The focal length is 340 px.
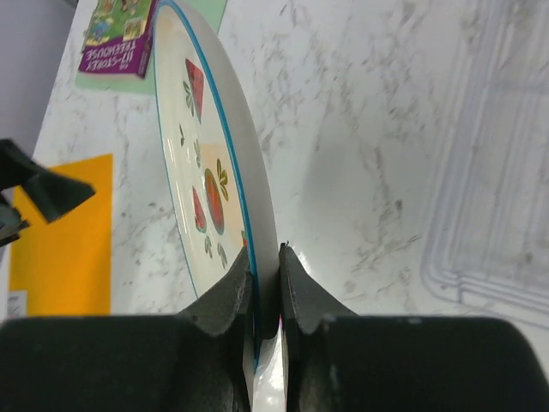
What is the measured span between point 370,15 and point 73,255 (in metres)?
0.591

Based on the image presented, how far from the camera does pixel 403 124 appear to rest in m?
0.384

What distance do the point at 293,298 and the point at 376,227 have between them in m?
0.312

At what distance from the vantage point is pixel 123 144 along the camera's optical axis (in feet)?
1.853

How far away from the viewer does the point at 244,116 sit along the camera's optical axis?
0.110 metres

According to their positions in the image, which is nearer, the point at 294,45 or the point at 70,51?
the point at 294,45

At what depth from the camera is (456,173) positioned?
1.161ft

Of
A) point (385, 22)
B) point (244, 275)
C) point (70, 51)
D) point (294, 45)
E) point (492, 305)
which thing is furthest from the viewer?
point (70, 51)

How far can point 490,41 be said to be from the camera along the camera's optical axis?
1.180ft

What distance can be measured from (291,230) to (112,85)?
43.6cm

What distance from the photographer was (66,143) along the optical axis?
2.064 ft

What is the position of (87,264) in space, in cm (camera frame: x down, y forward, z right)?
(9.7, 55.8, -31.2)

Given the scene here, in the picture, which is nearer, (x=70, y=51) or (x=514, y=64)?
(x=514, y=64)

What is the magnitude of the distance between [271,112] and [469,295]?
1.051ft

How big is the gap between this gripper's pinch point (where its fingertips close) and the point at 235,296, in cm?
6.0

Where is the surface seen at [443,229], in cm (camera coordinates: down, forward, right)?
(2.4, 35.2, 18.0)

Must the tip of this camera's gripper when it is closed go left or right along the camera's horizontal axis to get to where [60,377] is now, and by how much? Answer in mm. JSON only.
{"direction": "left", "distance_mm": 18}

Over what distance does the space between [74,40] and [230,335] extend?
80.5 centimetres

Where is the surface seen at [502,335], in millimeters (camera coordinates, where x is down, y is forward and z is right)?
(13, 33, 23)

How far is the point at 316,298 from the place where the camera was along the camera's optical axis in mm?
88

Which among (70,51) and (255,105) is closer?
(255,105)

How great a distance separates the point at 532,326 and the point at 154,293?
0.455m

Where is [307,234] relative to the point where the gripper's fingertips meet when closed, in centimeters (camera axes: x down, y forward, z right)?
(1.4, 26.2, 4.4)

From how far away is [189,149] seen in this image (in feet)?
0.749

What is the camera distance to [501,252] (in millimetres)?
328

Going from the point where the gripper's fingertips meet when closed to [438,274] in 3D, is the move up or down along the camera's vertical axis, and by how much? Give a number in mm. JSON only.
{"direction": "down", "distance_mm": 50}

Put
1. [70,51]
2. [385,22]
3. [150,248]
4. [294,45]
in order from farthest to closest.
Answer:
[70,51] → [150,248] → [294,45] → [385,22]
